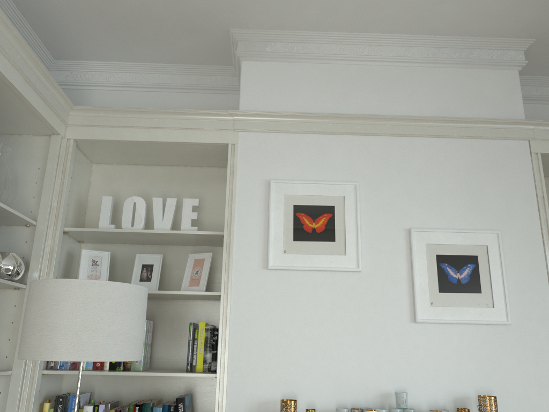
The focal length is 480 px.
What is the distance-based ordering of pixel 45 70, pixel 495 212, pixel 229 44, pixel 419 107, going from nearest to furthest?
pixel 45 70 → pixel 495 212 → pixel 419 107 → pixel 229 44

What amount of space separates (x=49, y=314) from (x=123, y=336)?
0.84ft

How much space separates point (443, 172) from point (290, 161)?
0.87 metres

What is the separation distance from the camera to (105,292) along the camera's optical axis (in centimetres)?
166

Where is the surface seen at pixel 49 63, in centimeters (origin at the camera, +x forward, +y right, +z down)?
(317, -150, -95)

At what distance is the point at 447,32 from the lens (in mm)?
2825

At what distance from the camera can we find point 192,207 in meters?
2.72

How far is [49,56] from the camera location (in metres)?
3.12

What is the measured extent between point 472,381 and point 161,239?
71.7 inches

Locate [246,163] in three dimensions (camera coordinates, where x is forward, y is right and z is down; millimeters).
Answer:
(2671, -158, -236)

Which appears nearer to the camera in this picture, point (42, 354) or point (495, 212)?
point (42, 354)

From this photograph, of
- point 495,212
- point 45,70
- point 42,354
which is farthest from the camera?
point 495,212

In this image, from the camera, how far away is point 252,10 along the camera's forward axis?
8.78 ft

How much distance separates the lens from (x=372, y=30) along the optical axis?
2819 mm

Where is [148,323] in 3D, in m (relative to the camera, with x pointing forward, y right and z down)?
(2.59, -0.69, 0.64)

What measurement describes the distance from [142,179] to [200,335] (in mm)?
1081

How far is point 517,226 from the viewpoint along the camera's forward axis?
2.61 meters

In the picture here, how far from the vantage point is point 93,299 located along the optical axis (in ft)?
5.35

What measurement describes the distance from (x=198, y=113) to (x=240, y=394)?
1523 mm

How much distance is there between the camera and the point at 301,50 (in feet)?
9.37

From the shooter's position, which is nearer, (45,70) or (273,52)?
(45,70)

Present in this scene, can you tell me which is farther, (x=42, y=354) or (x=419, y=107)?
(x=419, y=107)

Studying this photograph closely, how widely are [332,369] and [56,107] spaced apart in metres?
1.99
